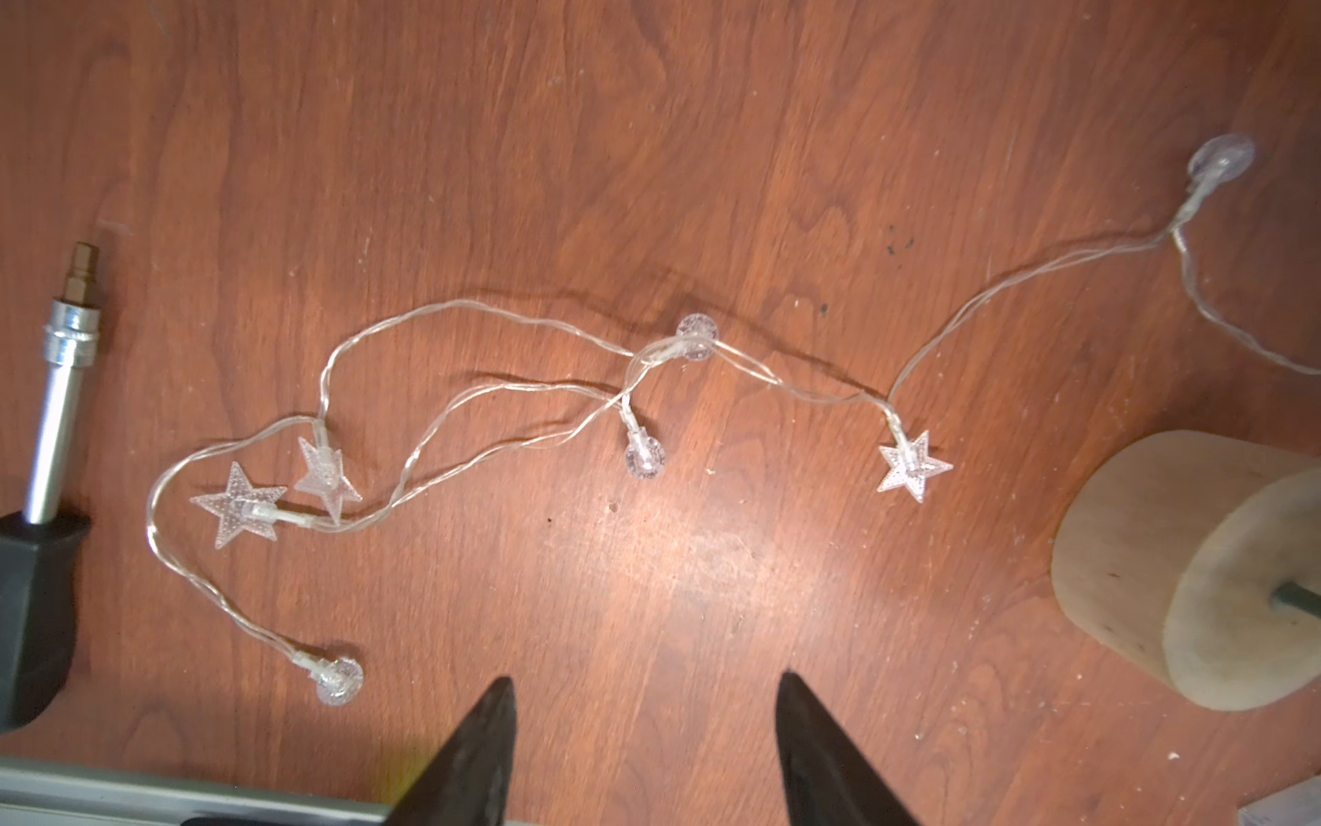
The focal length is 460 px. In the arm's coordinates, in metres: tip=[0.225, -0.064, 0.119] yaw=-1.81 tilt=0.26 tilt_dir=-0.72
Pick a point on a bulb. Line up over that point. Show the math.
Bulb: at (699, 325)
Going straight down, the gripper lands at: (620, 491)
Offset right in the image: about 0.030 m
Offset up in the image: about 0.064 m
Image right, in the arm's axes = (cos(yaw), sin(yaw)) = (cos(-1.81), sin(-1.81)) = (-0.237, -0.972)
Image up, in the arm's axes = (-sin(yaw), cos(yaw)) = (0.972, -0.237)
Move = offset right * image right + offset up * image up = 0.030 * (-0.237, -0.972) + 0.064 * (0.972, -0.237) = (0.055, -0.044) m
Goal = tip + move = (0.225, -0.064) + (0.055, -0.044) = (0.280, -0.108) m
Length of the move = sqrt(0.055^2 + (-0.044)^2) = 0.070 m
Lined up before moving (within 0.02 m)? 0.070 >= 0.02, so no
